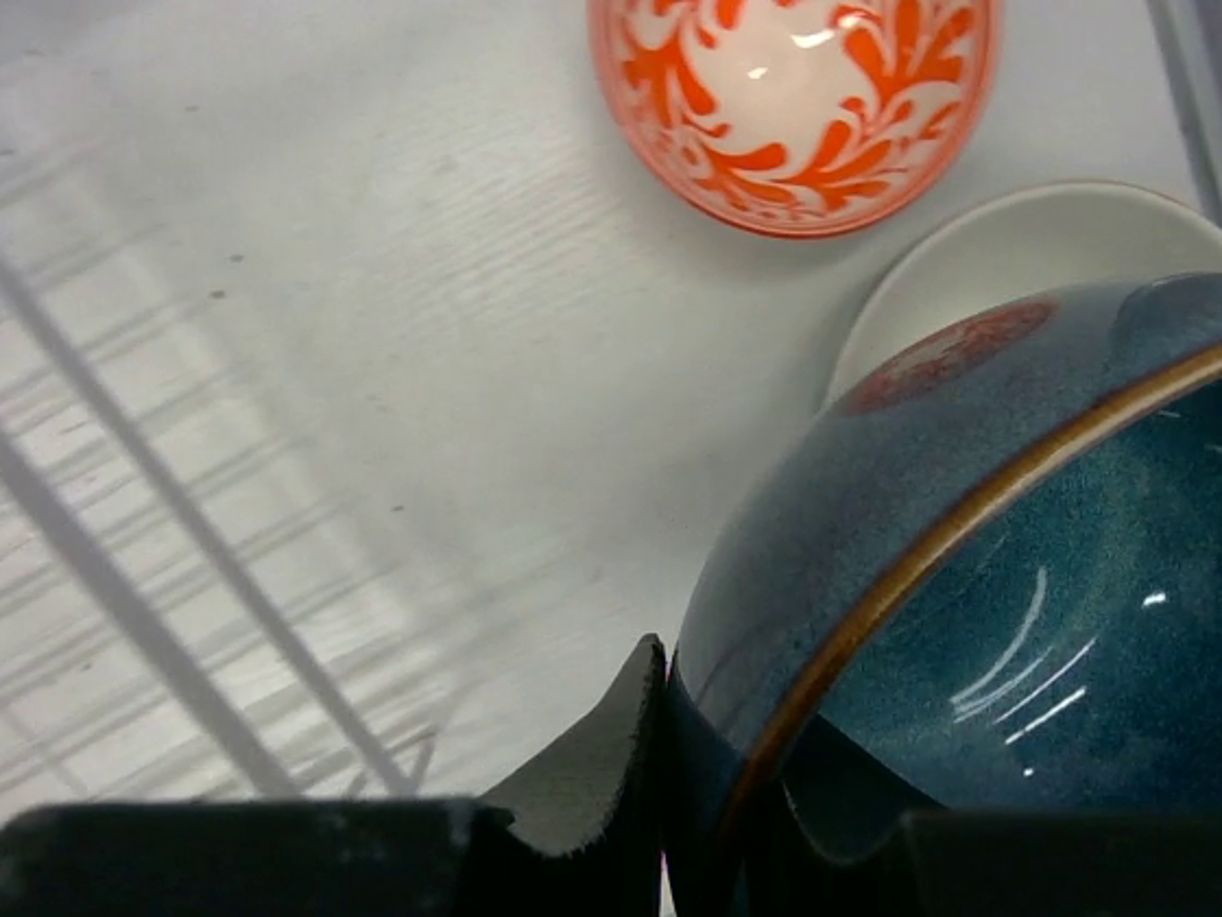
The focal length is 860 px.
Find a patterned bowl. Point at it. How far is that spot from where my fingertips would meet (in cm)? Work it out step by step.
Where the fingertips would meet: pixel (707, 641), depth ≈ 14.9 cm
Patterned bowl: pixel (797, 118), depth ≈ 27.5 cm
Forward = object depth − fingertip depth = 27.5 − 14.9 = 12.6 cm
Right of the fingertips ≈ 2.8 cm
Down from the fingertips ≈ -15.3 cm
Straight-line distance = √(forward² + right² + down²) = √(12.6² + 2.8² + (-15.3)²) = 20.0 cm
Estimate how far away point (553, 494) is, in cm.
31.1
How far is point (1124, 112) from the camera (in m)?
0.306
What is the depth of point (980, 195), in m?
0.305
